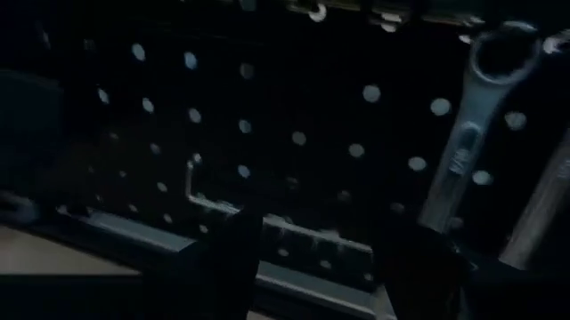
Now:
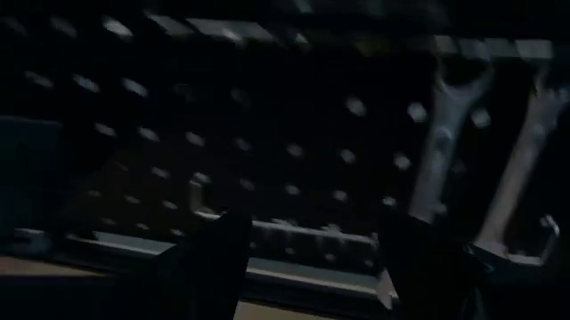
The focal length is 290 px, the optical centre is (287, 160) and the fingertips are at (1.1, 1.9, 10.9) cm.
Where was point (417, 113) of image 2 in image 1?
[440, 107]
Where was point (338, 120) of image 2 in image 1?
[350, 109]
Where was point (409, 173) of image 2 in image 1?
[424, 176]
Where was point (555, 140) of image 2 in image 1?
out of view
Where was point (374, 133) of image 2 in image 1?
[389, 127]
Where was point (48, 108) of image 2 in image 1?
[47, 66]
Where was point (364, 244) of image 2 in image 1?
[363, 252]
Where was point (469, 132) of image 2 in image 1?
[499, 132]
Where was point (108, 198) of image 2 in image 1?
[100, 172]
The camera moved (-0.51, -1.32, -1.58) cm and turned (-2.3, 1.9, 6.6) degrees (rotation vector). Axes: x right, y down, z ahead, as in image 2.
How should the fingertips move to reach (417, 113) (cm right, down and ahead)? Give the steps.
Match in image 1: (440, 107)
Lens distortion: small
With the camera's turn undone = (440, 107) rotated by (2.3, -1.9, -6.6) degrees = (422, 79)
Disparity in y = 79 - 113 = -34 px
Pixels from centre = 79 - 160 = -81 px
Depth = (focal length * move down - pixels from centre * move ahead) / disparity = (290 * (-1.32) - (-81) * (-1.58)) / (-34) = (-382.8 - 127.98) / (-34) = -510.78 / (-34) = 15.0 cm
Right of the camera = (x - centre x) * depth / focal length = (417 - 287) * 15.0 / 290 = 6.7 cm
Down from the camera = (y - centre y) * depth / focal length = (113 - 160) * 15.0 / 290 = -2.4 cm
From the fingertips = (right, down, depth) - fingertips = (6.7, -2.4, 15.0) - (1.1, 1.9, 10.9) = (5.6, -4.3, 4.1) cm
Between the fingers? no
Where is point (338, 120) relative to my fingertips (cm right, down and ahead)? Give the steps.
Match in image 1: (350, 109)
Lens distortion: small
With the camera's turn undone = (350, 109) rotated by (2.3, -1.9, -6.6) degrees = (334, 91)
Disparity in y = 91 - 120 = -29 px
Pixels from centre = 91 - 160 = -69 px
Depth = (focal length * move down - pixels from centre * move ahead) / disparity = (290 * (-1.32) - (-69) * (-1.58)) / (-29) = (-382.8 - 109.02) / (-29) = -491.82 / (-29) = 17.0 cm
Right of the camera = (x - centre x) * depth / focal length = (338 - 287) * 17.0 / 290 = 3.0 cm
Down from the camera = (y - centre y) * depth / focal length = (120 - 160) * 17.0 / 290 = -2.3 cm
From the fingertips = (right, down, depth) - fingertips = (3.0, -2.3, 17.0) - (1.1, 1.9, 10.9) = (1.9, -4.2, 6.1) cm
Between the fingers? no
